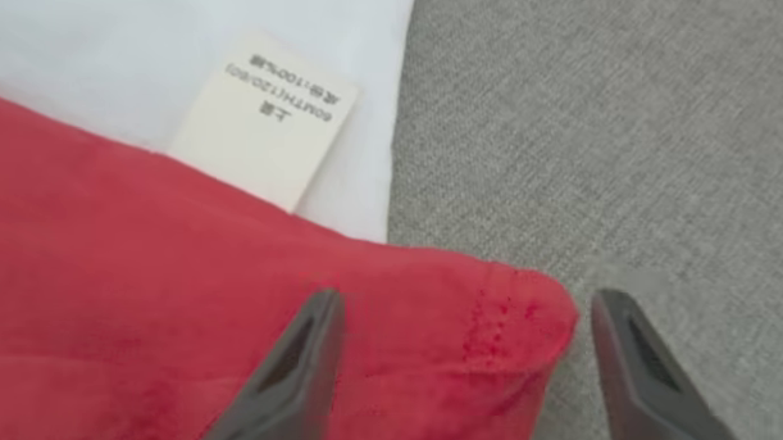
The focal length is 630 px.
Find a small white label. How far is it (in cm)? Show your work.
Position in the image: (272, 109)
Opposite edges: (204, 87), (324, 154)
Apparent size = sqrt((324 - 204)^2 + (154 - 87)^2) = 137 px
Real size ≈ 2.8 cm
Depth = focal length * real size / apparent size = 630 * 2.8 / 137 = 12.9 cm
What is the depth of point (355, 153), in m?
0.130
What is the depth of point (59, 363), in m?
0.101
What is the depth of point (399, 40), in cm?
14.3
